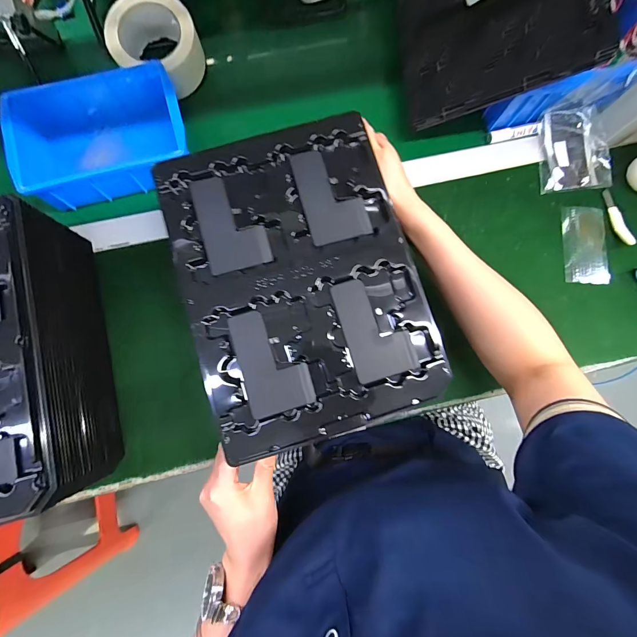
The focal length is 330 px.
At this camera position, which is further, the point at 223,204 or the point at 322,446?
the point at 322,446

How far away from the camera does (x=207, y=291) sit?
305 mm

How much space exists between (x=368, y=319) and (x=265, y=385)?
0.11m

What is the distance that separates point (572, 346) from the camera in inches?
17.24

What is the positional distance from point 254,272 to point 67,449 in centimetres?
24.7

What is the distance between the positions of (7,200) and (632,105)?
716 mm

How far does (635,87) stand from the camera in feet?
1.33

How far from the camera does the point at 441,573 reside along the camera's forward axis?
0.20 m

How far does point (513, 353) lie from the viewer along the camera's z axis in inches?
13.29

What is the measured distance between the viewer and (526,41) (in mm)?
383

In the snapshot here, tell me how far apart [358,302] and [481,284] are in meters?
0.14

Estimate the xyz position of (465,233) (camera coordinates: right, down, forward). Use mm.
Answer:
(204, -118, 459)

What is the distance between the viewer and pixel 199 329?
299 millimetres

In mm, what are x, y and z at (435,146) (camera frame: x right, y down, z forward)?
(169, -249, 477)

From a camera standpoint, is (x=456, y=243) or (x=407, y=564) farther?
(x=456, y=243)

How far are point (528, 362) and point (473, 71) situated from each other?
36.0 centimetres

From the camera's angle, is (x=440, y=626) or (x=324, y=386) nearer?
(x=440, y=626)

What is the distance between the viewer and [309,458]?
0.47 m

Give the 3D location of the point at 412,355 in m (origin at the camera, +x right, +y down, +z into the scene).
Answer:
(0.087, 0.034, 0.307)

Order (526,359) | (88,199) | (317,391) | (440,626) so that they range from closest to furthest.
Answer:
1. (440,626)
2. (317,391)
3. (526,359)
4. (88,199)

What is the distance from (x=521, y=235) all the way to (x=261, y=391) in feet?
1.37

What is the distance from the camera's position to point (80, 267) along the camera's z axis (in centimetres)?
40.2

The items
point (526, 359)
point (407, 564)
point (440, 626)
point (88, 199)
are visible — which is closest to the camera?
point (440, 626)
